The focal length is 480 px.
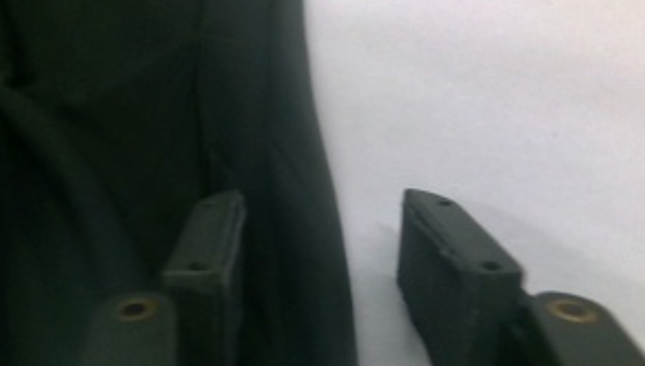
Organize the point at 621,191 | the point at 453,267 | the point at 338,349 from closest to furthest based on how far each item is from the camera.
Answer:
1. the point at 453,267
2. the point at 338,349
3. the point at 621,191

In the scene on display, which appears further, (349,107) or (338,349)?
(349,107)

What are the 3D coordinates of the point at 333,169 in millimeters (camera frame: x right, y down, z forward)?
(3, -3, 127)

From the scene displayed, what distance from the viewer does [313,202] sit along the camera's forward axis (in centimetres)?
11.9

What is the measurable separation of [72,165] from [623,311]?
151 mm

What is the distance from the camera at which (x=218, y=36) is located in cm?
14.3

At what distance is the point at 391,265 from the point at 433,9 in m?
0.089

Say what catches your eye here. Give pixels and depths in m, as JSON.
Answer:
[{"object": "garment", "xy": [29, 156], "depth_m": 0.141}]

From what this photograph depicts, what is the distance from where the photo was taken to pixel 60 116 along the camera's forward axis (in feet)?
0.469

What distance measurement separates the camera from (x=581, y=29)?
0.152 metres

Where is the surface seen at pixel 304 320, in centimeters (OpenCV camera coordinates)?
(-0.4, 3.1, 10.7)

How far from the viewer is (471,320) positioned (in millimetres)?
74

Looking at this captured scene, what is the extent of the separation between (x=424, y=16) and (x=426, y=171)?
0.174ft

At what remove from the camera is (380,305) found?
0.348 ft

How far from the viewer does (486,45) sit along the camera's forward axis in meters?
0.152

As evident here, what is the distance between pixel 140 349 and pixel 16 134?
116 millimetres

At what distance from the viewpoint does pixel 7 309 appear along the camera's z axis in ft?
0.433

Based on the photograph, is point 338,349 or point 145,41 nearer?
point 338,349
